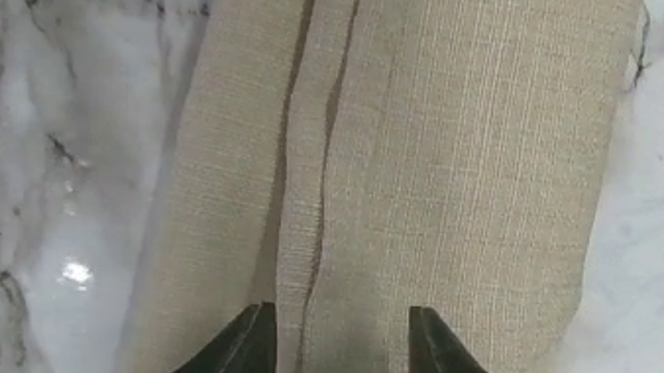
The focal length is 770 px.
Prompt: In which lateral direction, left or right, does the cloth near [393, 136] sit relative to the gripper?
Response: Right.

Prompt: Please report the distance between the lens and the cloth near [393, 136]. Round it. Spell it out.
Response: Sixteen centimetres.

